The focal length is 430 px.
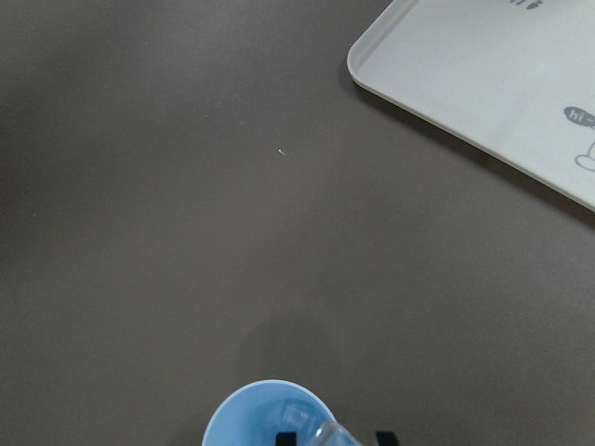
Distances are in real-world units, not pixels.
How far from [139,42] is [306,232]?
29.2cm

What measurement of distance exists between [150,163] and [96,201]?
59mm

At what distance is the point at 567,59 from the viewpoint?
1.264 ft

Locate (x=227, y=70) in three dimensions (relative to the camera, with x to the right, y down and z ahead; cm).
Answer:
(-7.2, -15.3, 43.3)

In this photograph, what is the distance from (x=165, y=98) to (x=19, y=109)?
0.528ft

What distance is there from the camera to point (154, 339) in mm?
336

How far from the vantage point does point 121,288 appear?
1.169 feet

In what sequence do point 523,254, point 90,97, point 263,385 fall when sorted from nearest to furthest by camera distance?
point 263,385 < point 523,254 < point 90,97

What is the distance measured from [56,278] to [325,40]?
33.6 centimetres

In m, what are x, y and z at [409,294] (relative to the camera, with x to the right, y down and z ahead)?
(0.084, 0.055, 0.326)

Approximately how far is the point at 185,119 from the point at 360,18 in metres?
0.205

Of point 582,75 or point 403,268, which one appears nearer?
point 403,268

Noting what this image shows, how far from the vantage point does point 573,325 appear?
303 millimetres

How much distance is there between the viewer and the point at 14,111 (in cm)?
44.9

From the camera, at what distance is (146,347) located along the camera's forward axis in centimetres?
33.5

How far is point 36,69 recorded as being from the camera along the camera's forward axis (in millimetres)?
469

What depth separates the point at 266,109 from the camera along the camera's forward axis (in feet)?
1.341

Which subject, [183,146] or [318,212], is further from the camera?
[183,146]

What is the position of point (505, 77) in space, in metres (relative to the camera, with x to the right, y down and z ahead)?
(0.186, -0.130, 0.387)

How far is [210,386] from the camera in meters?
0.318

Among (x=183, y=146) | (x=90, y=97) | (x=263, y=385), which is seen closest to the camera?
(x=263, y=385)

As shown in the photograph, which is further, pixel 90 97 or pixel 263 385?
pixel 90 97

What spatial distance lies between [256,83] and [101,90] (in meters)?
0.163
